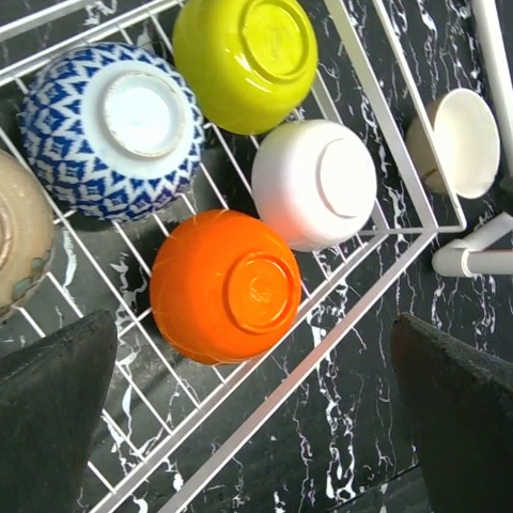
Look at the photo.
### Horizontally in the image, is the rack at (108,31) on the left or the right of the orange-rimmed bowl at (224,273)?
left

### Compared with 6.9 centimeters, is the white bowl at (312,168) narrower?
no

### hey, in this photo is the rack at (108,31) on the left or right side of the white bowl at (312,168)?
left

### Is the orange-rimmed bowl at (224,273) too wide to go between the gripper's fingers at their full opening of 7 centimeters?
yes

### Which vertical direction in the frame gets the orange-rimmed bowl at (224,273) over to the white bowl at (312,168)?
up

